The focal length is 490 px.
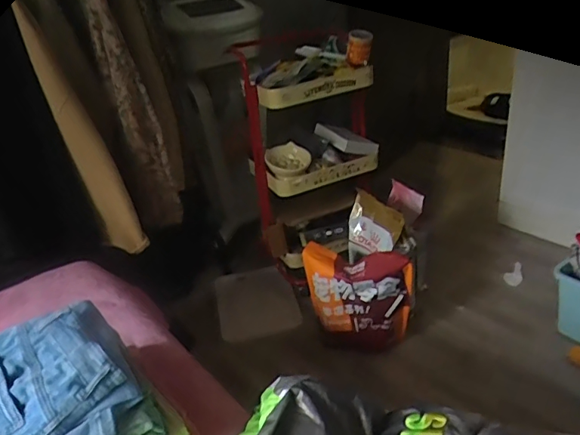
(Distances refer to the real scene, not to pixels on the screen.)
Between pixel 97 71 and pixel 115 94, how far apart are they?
0.226ft

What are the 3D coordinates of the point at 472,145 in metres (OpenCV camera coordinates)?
(0.933, -0.369, 2.504)

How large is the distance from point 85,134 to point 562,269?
137.3 cm

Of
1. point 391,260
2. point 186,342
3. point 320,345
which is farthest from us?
point 186,342

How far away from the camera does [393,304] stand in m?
1.381

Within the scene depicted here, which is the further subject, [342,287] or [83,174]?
[342,287]

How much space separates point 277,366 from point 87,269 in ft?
1.941

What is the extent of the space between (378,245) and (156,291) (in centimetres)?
74.4

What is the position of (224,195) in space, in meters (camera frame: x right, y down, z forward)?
(-0.260, -0.086, 1.945)

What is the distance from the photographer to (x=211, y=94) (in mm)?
1723

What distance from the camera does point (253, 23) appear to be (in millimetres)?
1658

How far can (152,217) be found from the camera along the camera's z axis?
1.443 meters

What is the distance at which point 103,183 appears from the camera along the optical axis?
1296 mm

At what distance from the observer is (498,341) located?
146.0 centimetres

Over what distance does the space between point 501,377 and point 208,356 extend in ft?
2.918

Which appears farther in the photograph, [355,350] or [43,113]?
[355,350]

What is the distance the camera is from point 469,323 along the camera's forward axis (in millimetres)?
1553

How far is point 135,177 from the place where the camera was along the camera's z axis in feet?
4.491

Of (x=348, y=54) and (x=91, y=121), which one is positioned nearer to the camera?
(x=91, y=121)

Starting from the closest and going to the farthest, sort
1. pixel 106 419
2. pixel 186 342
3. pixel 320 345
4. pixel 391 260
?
pixel 106 419, pixel 391 260, pixel 320 345, pixel 186 342

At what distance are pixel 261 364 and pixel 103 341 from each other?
83.0cm

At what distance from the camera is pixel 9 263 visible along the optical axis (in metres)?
1.211

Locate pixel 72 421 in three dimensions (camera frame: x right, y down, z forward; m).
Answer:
(-0.263, 0.246, 0.591)
